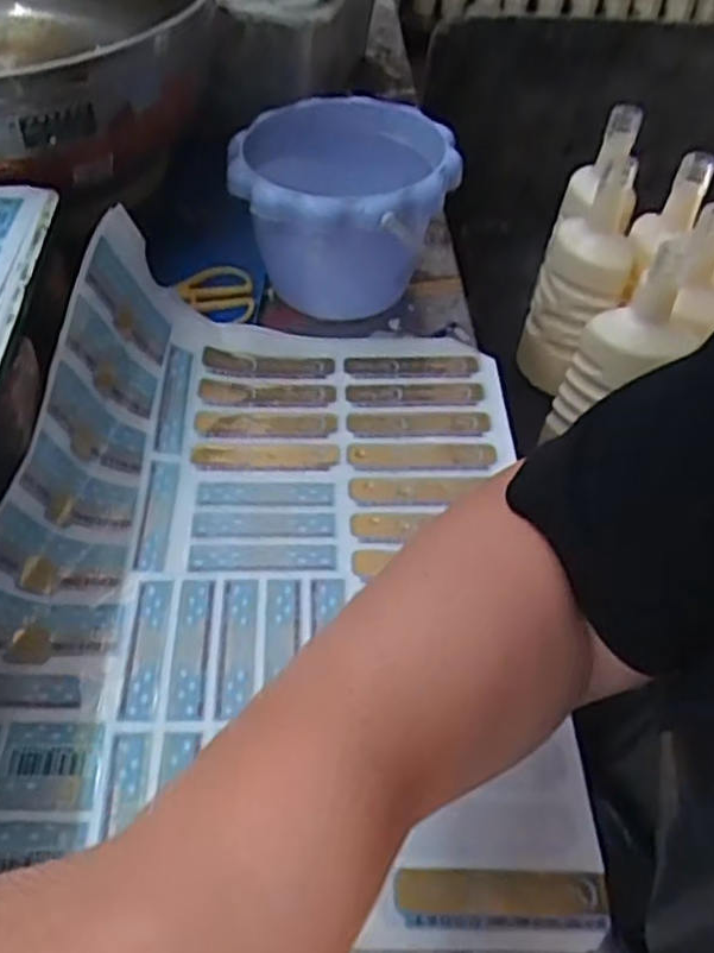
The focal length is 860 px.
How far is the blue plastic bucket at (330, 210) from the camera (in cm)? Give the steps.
Edges: (225, 173), (462, 173)
Actual size ≈ 17.6 cm
Size in the image = 462 − 225 = 237 px
Depth = focal length × actual size / size in the image = 860 × 17.6 / 237 = 63.9 cm
